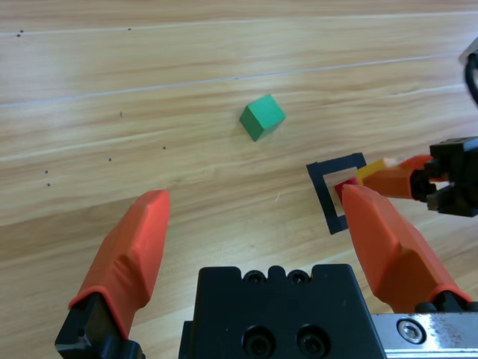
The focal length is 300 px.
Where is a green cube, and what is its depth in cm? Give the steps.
Position in the image: (263, 115)
Edges: (246, 128), (278, 105)
Apparent size = √((278 − 246)² + (128 − 105)²) = 39 px
Physical size ≈ 5.3 cm
Distance from the camera = focal length × physical size ÷ apparent size = 300 × 5.3 ÷ 39 = 40.8 cm
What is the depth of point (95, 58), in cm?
38.9
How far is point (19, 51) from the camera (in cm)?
36.6
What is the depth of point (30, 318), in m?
0.293
